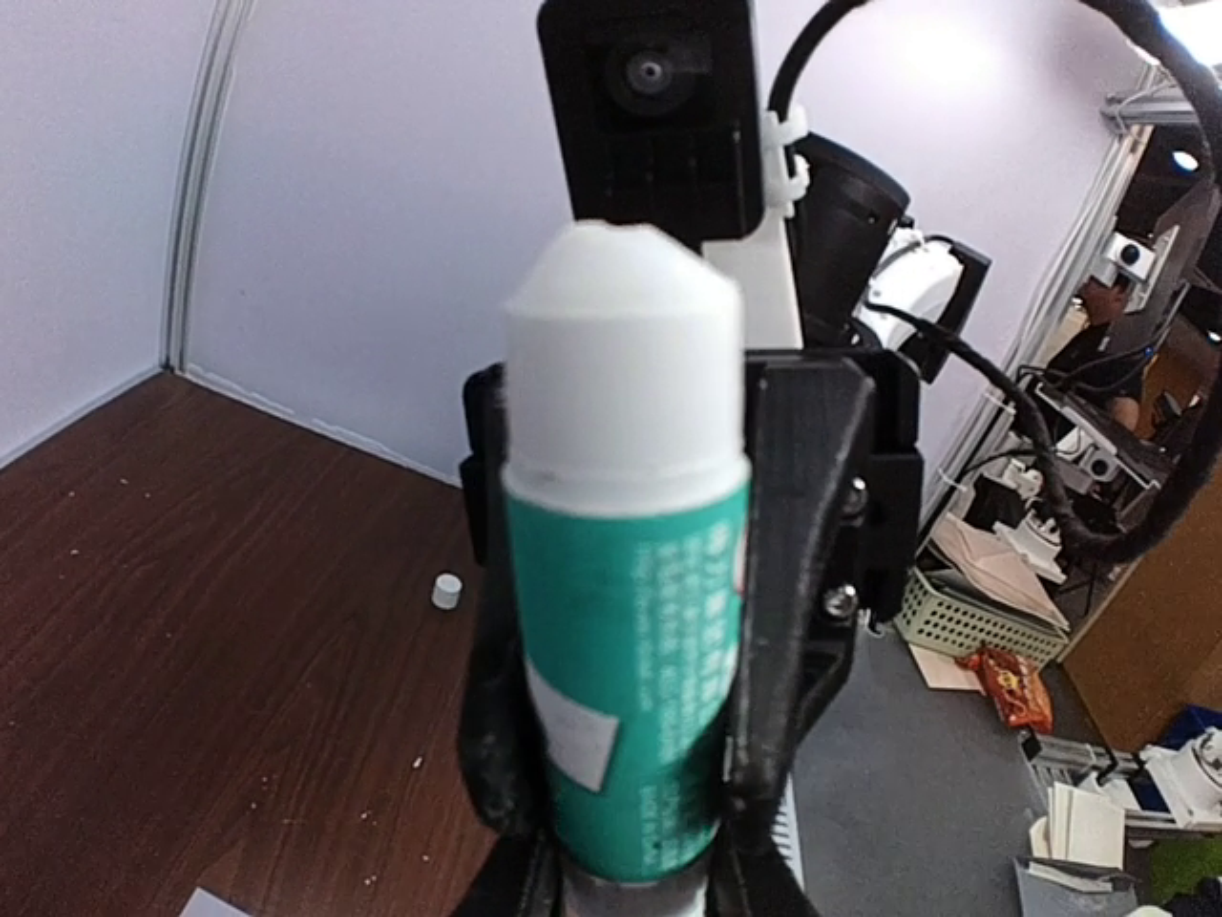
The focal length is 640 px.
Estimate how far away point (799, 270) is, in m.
0.182
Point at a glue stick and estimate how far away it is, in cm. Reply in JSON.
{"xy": [625, 469], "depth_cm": 4.9}
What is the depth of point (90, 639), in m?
0.364
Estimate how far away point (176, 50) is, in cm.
49.5
